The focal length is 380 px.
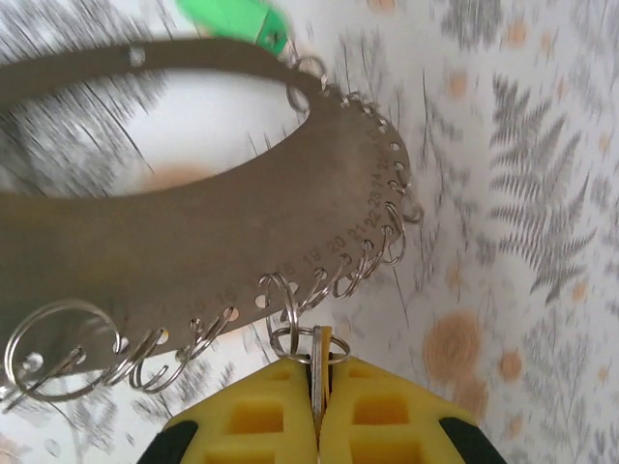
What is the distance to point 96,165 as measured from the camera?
0.145 metres

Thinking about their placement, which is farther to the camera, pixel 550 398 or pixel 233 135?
pixel 550 398

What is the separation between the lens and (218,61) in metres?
0.159

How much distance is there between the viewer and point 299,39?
0.567 ft

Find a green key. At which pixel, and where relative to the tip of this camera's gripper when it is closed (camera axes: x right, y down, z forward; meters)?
[233, 17], offset (-0.035, -0.126, 0.065)

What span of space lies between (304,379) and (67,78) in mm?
139

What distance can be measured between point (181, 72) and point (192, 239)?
2.70 inches

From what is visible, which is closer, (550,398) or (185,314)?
(185,314)

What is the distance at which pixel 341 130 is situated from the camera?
18.1 centimetres

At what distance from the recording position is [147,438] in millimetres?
161

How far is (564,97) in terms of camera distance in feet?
0.818

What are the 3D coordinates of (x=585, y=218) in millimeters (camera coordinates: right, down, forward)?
(197, -9, 270)

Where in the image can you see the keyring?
(193,251)

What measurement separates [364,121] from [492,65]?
0.099 m

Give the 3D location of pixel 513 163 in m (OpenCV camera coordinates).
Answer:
(0.126, -0.043, 0.235)

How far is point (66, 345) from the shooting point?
13.8 cm

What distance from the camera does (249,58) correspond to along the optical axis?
6.44 inches

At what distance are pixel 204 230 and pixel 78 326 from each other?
58 millimetres

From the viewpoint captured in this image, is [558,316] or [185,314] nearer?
[185,314]
